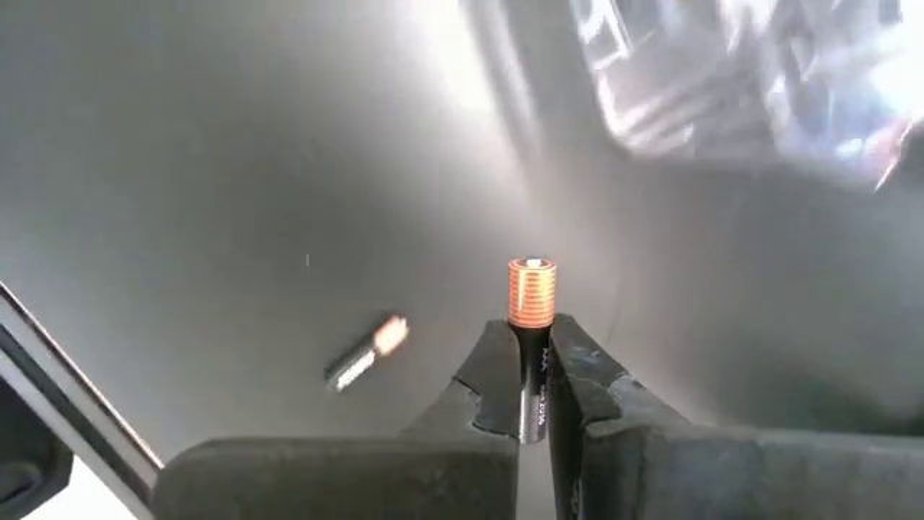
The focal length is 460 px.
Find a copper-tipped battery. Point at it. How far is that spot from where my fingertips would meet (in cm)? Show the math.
Where the fingertips would meet: pixel (514, 341), depth ≈ 10.9 cm
Copper-tipped battery: pixel (530, 272), depth ≈ 9.4 cm
Ahead = object depth − fingertip depth = 9.4 − 10.9 = -1.5 cm
Right of the fingertips ≈ 0.2 cm
Down from the fingertips ≈ -1.7 cm
Distance = √(ahead² + right² + down²) = √((-1.5)² + 0.2² + (-1.7)²) = 2.3 cm
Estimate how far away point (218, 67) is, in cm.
19.0
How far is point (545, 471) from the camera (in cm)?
26.4
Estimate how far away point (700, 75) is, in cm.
23.2
